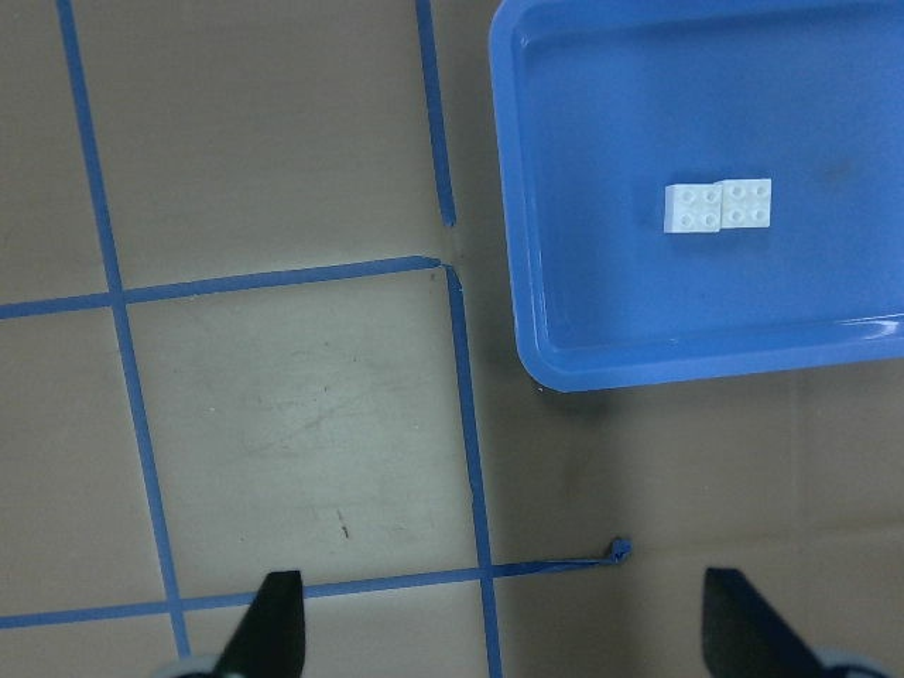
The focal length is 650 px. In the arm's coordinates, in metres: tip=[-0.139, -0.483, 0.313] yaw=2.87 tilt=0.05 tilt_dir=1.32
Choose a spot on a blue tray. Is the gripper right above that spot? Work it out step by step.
Blue tray: at (629, 98)
Where the gripper would land: (472, 354)
Error right in the picture ≈ 0.109 m
Error up in the picture ≈ 0.179 m
Picture right, in the arm's axes = (cos(yaw), sin(yaw)) = (cos(2.87), sin(2.87)) = (-0.963, 0.268)
Picture up, in the arm's axes = (-sin(yaw), cos(yaw)) = (-0.268, -0.963)
Move = error right × picture right + error up × picture up = 0.109 × (-0.963, 0.268) + 0.179 × (-0.268, -0.963) = (-0.153, -0.143) m
New position = tip + move = (-0.139, -0.483) + (-0.153, -0.143) = (-0.292, -0.626) m
Distance to move = √((-0.153)² + (-0.143)²) = 0.209 m
Lined up (within 0.02 m)? 0.209 ≥ 0.02, so no
